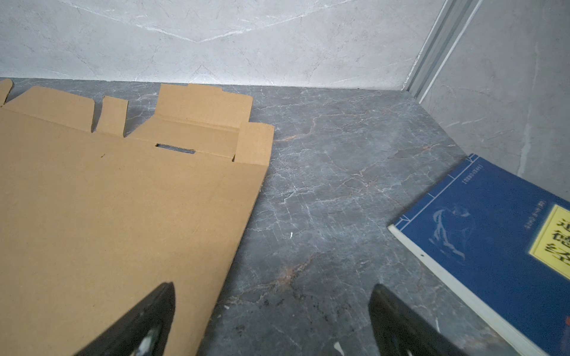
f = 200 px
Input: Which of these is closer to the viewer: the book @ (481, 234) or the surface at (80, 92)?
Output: the book @ (481, 234)
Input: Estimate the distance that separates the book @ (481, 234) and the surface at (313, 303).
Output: 17.4 centimeters
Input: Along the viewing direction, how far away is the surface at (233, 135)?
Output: 28.4 centimeters
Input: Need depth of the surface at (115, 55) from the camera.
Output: 38.2 centimeters
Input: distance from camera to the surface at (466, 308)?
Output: 16.0 centimeters
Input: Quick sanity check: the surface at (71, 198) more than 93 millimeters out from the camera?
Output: yes
